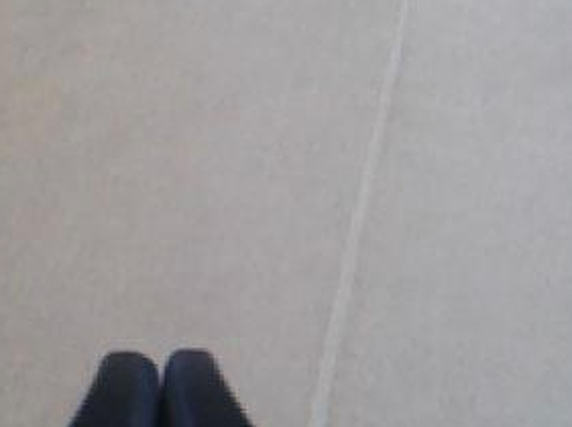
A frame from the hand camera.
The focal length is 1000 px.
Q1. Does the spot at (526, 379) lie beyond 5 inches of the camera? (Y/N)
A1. Y.

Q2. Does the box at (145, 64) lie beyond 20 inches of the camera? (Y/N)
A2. N.

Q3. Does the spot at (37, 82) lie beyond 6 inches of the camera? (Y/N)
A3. Y.

